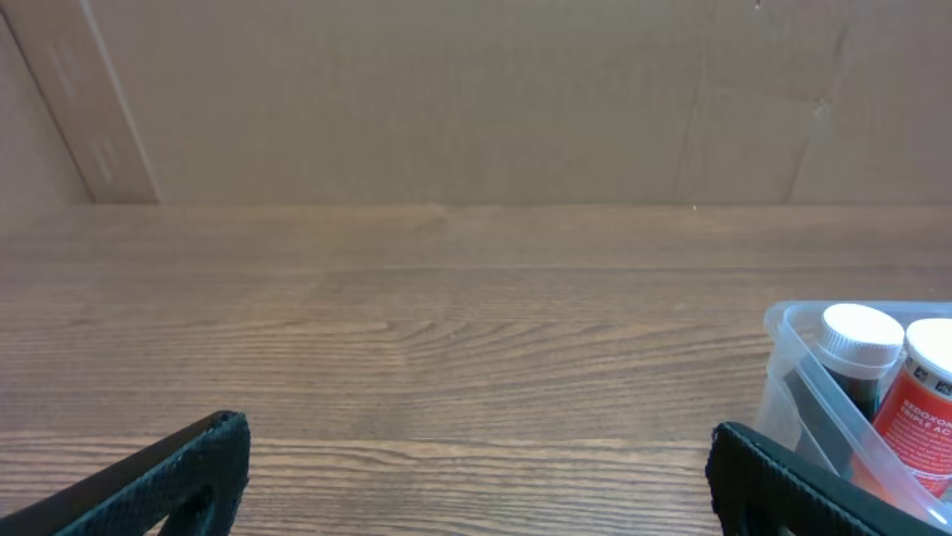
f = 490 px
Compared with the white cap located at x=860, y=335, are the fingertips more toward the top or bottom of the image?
bottom
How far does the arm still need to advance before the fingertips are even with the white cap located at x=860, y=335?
10.1 centimetres
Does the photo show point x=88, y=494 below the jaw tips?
yes
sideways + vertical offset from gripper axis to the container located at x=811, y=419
right: 14.7 centimetres, down: 7.9 centimetres
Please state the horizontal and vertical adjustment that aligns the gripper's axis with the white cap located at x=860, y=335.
right: 16.4 centimetres, down: 4.3 centimetres
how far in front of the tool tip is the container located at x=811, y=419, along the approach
9.0 centimetres
